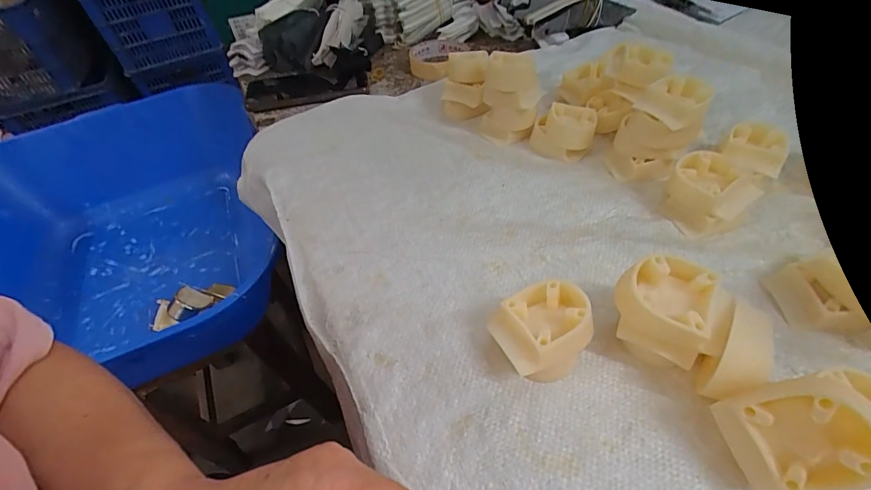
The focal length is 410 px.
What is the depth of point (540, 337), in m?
0.248
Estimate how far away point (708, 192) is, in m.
0.327
